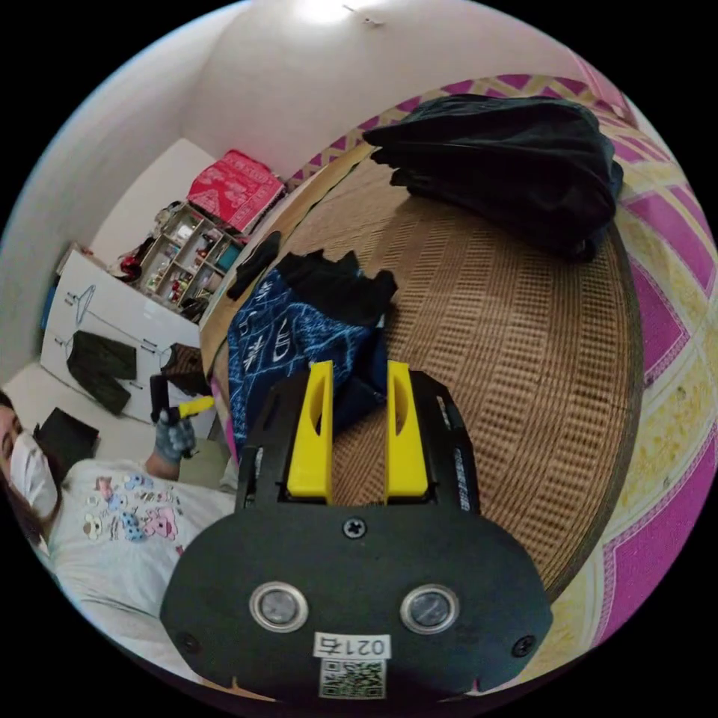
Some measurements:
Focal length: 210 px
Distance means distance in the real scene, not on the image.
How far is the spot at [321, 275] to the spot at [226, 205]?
2761 mm

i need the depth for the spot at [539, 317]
141 mm

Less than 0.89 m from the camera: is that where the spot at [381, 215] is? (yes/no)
yes

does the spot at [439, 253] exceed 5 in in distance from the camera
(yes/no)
yes

